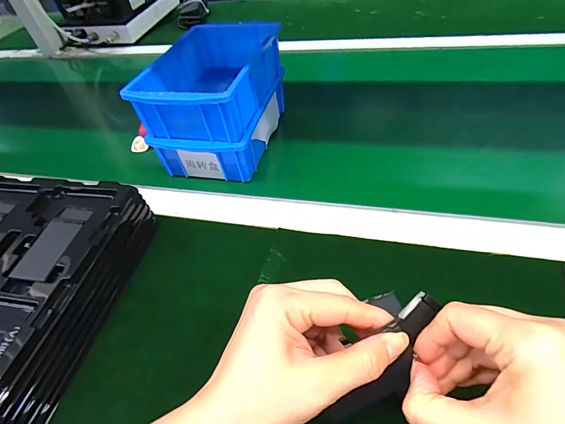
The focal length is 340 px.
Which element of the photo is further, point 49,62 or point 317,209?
point 49,62

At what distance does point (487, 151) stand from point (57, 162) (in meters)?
0.845

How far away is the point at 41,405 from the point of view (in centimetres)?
26.6

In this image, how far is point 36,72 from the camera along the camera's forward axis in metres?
0.867

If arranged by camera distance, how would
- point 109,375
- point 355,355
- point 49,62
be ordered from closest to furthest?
1. point 355,355
2. point 109,375
3. point 49,62

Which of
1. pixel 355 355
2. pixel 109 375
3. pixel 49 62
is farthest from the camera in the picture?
pixel 49 62

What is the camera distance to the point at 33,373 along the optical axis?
25.5 centimetres

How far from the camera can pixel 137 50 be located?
83.0cm

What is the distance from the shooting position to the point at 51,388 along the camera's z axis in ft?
0.895

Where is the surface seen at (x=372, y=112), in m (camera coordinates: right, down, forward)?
(0.140, -0.155, 0.533)

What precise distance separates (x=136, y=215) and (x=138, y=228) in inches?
0.56

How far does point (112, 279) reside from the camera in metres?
0.332

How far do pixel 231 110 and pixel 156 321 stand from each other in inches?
8.78

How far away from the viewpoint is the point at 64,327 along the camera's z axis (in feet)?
0.920

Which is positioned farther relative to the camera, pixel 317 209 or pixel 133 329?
pixel 317 209

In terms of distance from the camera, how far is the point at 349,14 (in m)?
0.780

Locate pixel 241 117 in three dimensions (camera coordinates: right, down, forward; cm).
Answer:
(-4.6, -10.7, 38.9)

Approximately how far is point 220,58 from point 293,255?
33.7 cm

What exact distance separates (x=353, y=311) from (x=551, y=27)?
0.751 meters

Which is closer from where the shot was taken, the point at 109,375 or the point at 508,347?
the point at 508,347

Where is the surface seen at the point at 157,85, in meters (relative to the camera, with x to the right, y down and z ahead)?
(-0.159, -0.161, 0.435)

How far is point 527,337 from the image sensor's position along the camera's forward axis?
147mm

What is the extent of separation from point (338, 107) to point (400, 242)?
0.896 ft
